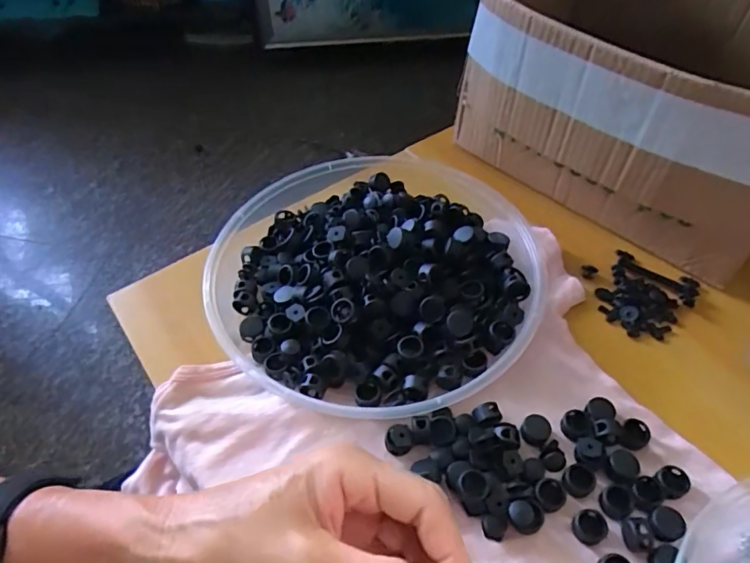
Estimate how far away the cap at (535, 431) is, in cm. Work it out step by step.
Edges: (543, 416), (528, 444)
Real span ≈ 2.0 cm
Span in the image = √((543 − 528)² + (444 − 416)²) = 32 px
Focal length ≈ 510 px
Depth = focal length × real span ÷ span in the image = 510 × 2.0 ÷ 32 = 31.9 cm
